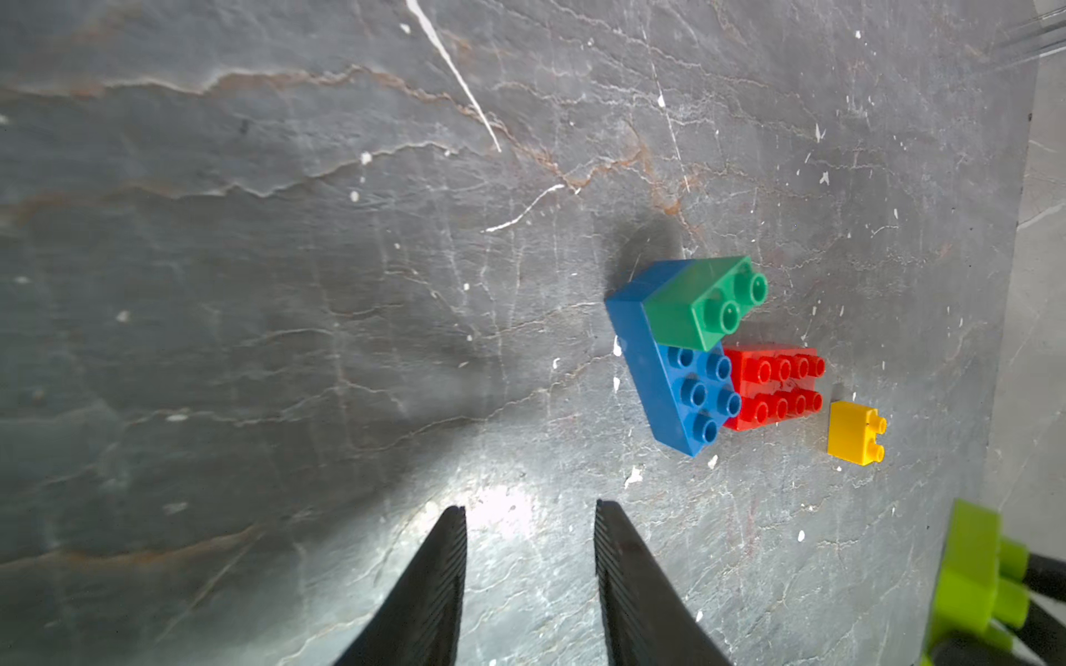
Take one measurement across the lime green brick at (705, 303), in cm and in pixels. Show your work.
Actual size ~ 2.5 cm
Edge pixels: (680, 273), (731, 333)
Size in pixels = sqrt((731 - 680)**2 + (333 - 273)**2) = 79 px
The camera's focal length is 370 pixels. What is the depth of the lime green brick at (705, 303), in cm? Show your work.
Distance from the camera = focal length * actual size / size in pixels = 370 * 2.5 / 79 = 11.7 cm
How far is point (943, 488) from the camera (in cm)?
37.4
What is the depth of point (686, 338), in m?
0.115
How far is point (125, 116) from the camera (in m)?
0.075
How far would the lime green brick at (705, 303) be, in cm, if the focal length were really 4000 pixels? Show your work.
Distance from the camera = focal length * actual size / size in pixels = 4000 * 2.5 / 79 = 126.6 cm
